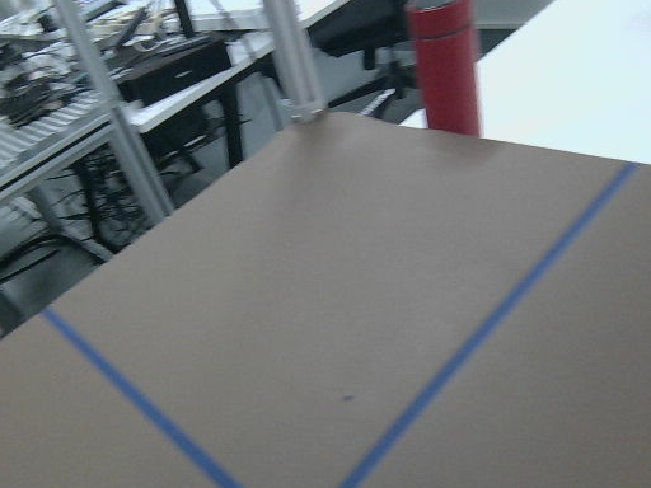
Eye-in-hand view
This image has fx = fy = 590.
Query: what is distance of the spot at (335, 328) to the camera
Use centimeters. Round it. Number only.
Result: 45
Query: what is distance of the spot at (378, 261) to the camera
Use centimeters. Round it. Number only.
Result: 49
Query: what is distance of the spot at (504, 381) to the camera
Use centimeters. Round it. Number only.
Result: 37
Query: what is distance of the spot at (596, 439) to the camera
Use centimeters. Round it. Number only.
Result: 33
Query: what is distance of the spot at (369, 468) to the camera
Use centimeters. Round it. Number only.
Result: 35
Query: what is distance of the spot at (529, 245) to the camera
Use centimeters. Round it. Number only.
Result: 46
